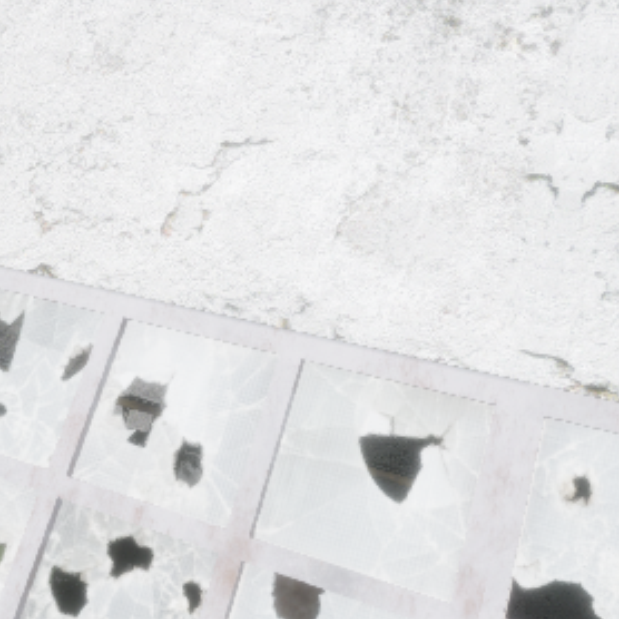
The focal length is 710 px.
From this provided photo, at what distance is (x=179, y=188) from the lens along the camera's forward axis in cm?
487

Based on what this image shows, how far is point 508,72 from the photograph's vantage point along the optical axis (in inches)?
171

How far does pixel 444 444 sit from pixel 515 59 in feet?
60.5

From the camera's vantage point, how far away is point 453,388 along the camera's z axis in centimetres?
392

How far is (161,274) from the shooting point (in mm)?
4717

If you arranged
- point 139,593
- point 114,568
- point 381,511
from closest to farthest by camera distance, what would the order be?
point 381,511 → point 114,568 → point 139,593

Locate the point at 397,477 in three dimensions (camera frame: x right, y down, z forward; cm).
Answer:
(125, 233, 992)

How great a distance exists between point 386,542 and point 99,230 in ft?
22.8

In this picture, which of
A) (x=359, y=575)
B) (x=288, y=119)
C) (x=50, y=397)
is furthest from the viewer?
(x=50, y=397)

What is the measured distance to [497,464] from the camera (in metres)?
3.73

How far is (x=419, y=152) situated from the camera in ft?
14.3

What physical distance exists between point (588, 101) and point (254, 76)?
2.23 meters

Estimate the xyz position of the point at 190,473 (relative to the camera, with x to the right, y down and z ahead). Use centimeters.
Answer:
(-312, 435, 1945)

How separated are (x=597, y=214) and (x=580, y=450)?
18.2m

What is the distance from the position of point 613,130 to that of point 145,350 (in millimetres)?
23418

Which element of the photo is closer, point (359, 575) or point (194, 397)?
point (359, 575)

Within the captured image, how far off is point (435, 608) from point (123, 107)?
3938mm

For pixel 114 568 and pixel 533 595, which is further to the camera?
pixel 533 595

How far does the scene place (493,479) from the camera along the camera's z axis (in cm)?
372

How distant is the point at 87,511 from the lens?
1472cm

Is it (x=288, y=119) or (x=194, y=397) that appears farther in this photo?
(x=194, y=397)

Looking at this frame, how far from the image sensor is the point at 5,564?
12015mm

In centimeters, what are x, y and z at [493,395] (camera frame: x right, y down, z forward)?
(101, 46, 384)
